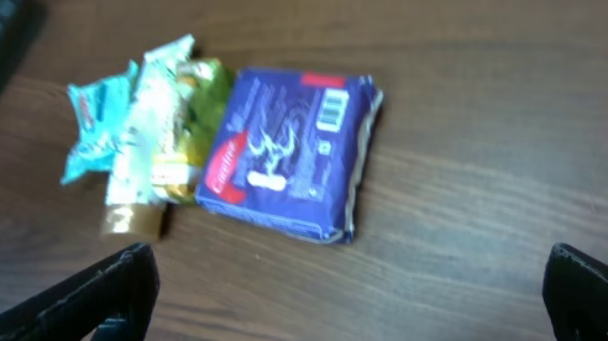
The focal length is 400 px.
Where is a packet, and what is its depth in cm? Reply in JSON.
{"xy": [284, 164], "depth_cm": 30.5}
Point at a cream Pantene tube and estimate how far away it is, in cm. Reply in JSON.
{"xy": [134, 205], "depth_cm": 35.0}
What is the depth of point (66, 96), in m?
0.490
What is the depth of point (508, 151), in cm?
31.8
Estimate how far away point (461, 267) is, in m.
0.297
